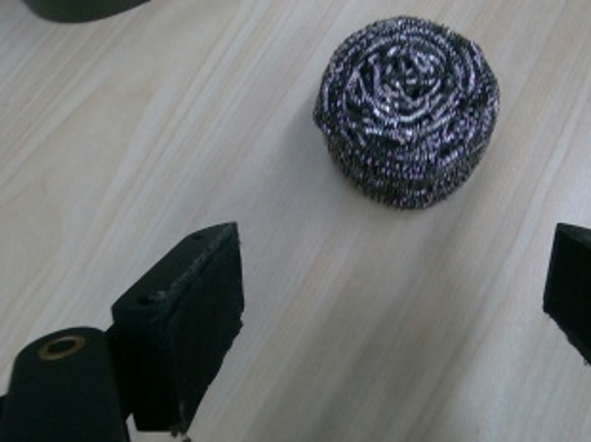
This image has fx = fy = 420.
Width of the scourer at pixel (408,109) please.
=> I'd say 2.2 inches.
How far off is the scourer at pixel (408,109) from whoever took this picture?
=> It's about 4.8 inches away.
